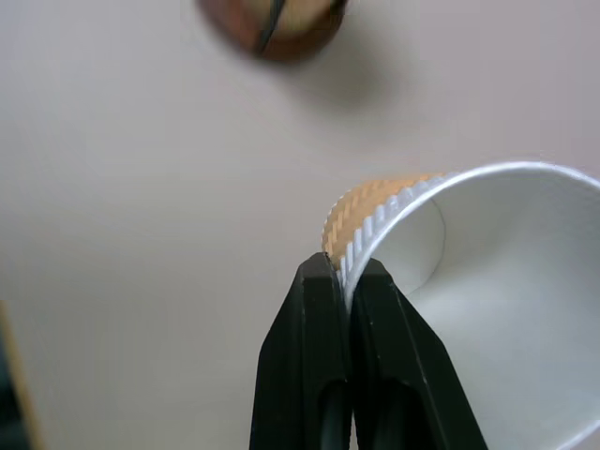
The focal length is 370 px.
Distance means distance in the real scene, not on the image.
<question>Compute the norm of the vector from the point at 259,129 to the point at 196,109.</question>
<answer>43 mm</answer>
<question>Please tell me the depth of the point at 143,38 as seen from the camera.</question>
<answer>228 mm</answer>
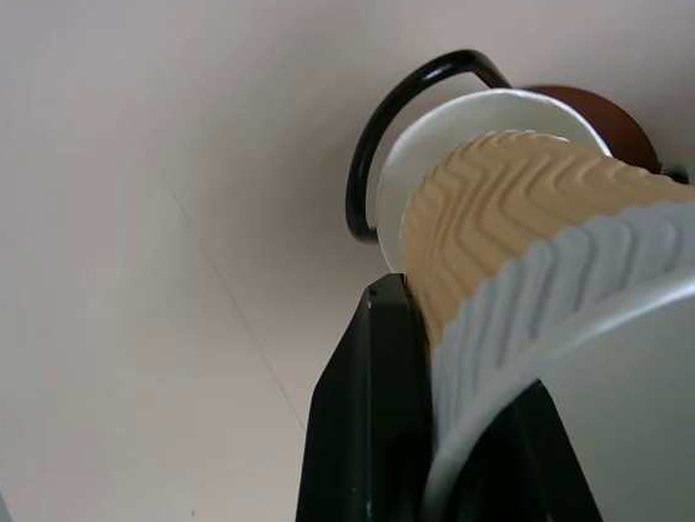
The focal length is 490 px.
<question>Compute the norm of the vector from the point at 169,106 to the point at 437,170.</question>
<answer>293 mm</answer>
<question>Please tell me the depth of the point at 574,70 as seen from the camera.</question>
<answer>233 mm</answer>
